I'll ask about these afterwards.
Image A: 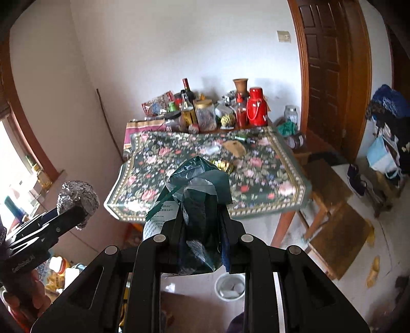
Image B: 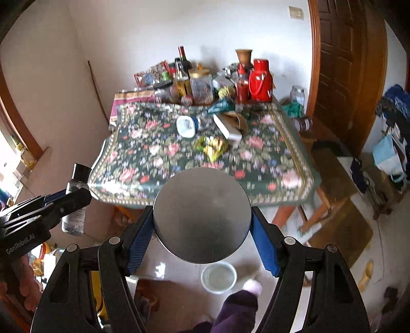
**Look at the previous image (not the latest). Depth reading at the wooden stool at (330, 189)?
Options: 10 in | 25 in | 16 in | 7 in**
25 in

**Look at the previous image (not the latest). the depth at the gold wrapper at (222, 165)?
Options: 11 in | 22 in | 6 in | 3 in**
22 in

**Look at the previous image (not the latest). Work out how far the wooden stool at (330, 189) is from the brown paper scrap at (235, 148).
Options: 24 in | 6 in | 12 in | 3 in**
24 in

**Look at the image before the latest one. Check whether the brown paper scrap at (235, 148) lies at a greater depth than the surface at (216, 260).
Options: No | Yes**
Yes

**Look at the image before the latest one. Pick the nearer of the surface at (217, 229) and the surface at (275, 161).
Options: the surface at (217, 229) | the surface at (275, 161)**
the surface at (217, 229)

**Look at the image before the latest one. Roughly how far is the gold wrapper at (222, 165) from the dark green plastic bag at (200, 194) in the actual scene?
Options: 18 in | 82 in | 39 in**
18 in

